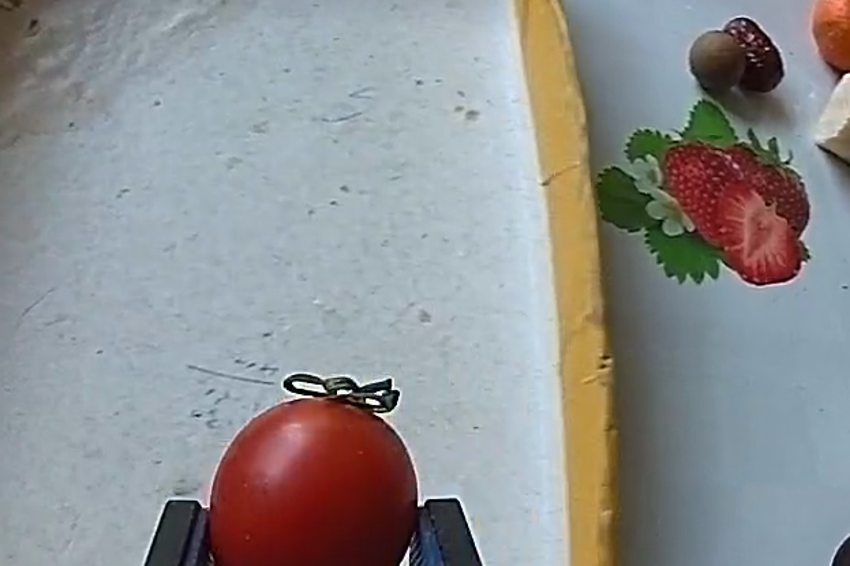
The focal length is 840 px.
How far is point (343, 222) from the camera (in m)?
0.23
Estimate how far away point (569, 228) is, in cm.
20.1
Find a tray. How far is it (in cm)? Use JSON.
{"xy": [27, 291], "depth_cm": 21.2}
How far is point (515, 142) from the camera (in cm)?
24.6
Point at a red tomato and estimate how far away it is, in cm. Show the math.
Location: (317, 487)
Edge pixels: (210, 512), (415, 512)
Span in pixels = 415 − 210 = 205 px
Real span ≈ 2.9 cm
Depth = focal length × real span ÷ span in pixels = 840 × 2.9 ÷ 205 = 11.9 cm
